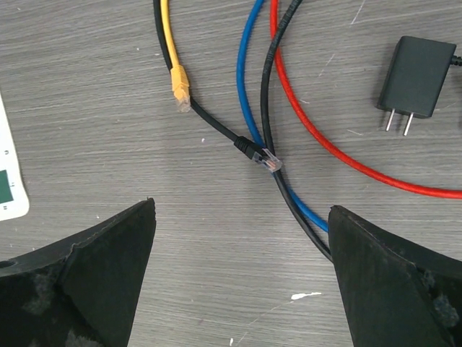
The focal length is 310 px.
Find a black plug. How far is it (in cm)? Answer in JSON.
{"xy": [421, 58], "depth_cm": 20.8}
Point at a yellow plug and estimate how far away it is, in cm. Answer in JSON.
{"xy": [177, 71], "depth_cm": 26.9}
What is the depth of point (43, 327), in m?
0.07
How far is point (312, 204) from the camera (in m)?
0.26
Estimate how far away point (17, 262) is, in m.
0.08
